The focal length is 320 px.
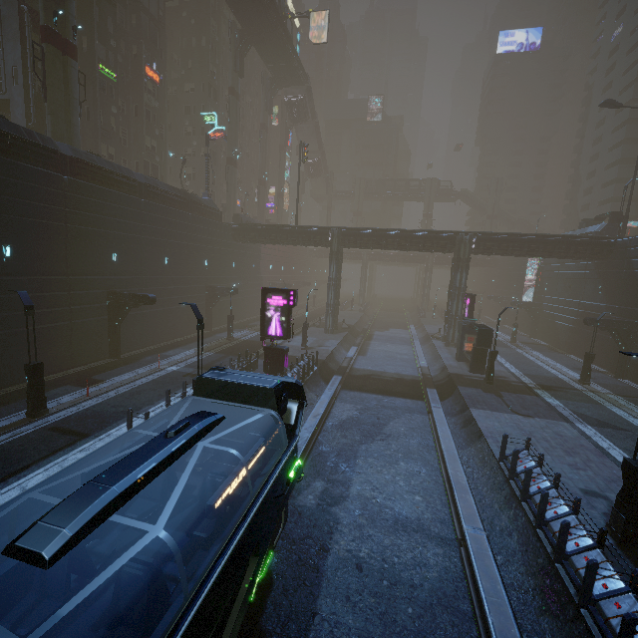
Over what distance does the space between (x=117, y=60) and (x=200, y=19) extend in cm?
2145

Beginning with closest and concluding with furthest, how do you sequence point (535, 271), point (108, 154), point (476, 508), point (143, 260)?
point (476, 508) → point (143, 260) → point (108, 154) → point (535, 271)

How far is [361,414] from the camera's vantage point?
63.5ft

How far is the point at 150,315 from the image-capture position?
2680 cm

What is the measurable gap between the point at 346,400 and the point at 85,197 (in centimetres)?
2133

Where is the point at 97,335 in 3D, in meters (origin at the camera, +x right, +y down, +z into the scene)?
(-15.56, 1.15, 22.38)

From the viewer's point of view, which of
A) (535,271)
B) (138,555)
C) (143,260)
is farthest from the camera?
(535,271)

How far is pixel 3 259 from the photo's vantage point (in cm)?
1662

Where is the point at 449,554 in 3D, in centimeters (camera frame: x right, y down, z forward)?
(404, 732, 991)

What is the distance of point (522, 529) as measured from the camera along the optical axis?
10.1 meters

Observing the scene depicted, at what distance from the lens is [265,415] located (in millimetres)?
7219

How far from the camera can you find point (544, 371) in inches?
1086

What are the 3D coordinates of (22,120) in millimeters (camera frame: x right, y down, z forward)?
(-23489, -15752, 25266)

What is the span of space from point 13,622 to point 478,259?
7168 centimetres

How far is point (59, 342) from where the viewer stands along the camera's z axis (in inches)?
782

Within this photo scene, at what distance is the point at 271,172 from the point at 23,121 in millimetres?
56482

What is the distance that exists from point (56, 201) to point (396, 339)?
36362 millimetres

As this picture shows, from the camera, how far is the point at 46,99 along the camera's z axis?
71.5 ft

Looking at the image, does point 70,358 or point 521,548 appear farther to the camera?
point 70,358

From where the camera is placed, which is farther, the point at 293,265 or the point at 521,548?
the point at 293,265

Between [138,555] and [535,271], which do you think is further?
[535,271]

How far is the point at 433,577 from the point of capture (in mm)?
9117

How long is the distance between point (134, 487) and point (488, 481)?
13.5 m
